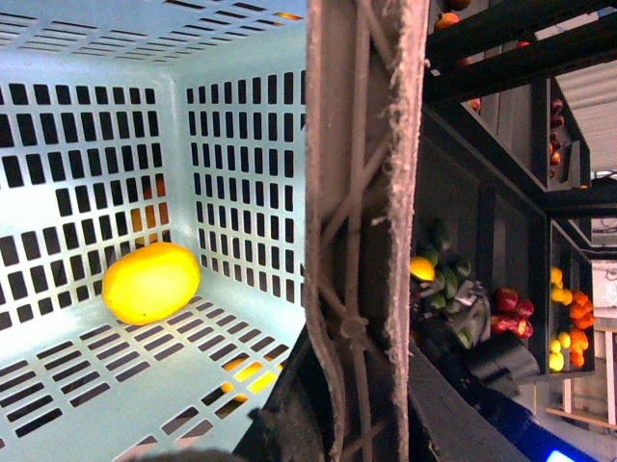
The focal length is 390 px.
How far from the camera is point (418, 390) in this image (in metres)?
0.079

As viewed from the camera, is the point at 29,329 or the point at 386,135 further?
the point at 29,329

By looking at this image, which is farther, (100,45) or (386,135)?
(100,45)

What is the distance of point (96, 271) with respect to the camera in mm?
316

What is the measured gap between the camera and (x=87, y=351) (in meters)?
0.289

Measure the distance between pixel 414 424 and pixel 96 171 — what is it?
30.6 cm

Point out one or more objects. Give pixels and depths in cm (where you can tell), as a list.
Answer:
- basket (240, 144): 29.8 cm
- brown handle (362, 193)
- lemon (150, 280): 30.4 cm

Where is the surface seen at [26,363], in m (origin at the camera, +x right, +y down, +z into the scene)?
(-0.207, 0.094, 0.280)

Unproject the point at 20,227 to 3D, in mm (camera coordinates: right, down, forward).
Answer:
(-203, -6, 269)

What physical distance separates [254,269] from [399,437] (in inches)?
10.34

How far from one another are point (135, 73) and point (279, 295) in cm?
21.0

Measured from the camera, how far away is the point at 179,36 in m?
0.236

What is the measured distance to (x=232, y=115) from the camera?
29.3 centimetres

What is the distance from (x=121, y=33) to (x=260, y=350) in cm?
23.1

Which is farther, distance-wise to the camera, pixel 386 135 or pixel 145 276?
pixel 145 276

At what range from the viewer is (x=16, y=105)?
0.248 metres

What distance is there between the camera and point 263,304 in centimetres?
32.9

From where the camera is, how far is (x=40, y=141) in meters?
0.266
